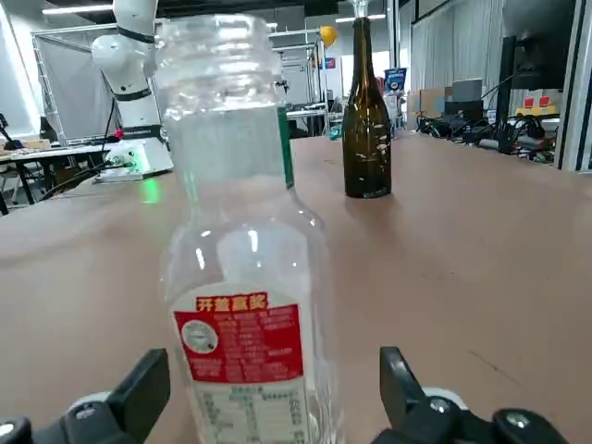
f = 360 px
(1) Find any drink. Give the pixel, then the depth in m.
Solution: (245, 278), 0.112 m
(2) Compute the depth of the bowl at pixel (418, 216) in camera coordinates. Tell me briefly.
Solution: This photo doesn't show any bowl.
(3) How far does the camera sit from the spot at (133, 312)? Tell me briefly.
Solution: The z-distance from the camera to the spot at (133, 312) is 0.341 m.
